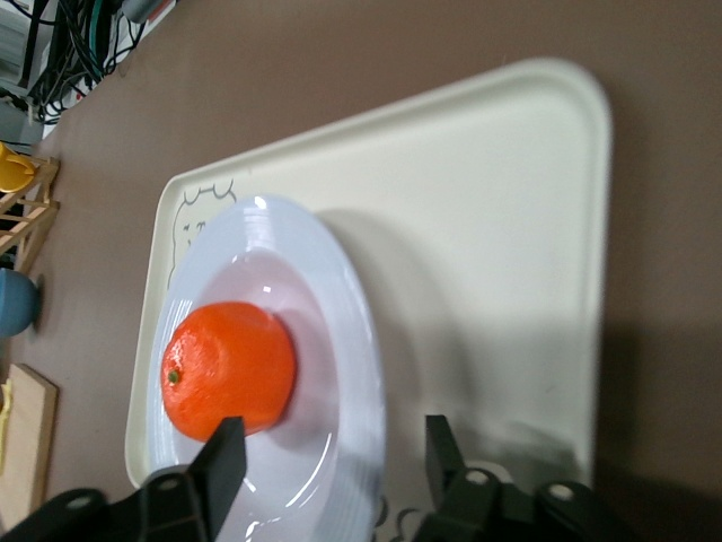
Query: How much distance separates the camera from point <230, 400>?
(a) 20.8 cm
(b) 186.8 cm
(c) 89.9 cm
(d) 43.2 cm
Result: a
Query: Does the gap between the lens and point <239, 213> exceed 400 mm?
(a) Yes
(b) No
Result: b
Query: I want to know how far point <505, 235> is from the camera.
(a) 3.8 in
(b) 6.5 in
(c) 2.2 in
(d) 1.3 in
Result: b
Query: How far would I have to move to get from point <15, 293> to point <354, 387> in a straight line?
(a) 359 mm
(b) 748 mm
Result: b
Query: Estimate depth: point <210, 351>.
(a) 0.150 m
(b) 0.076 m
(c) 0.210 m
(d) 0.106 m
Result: c
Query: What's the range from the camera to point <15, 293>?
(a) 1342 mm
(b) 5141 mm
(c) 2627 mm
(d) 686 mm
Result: d
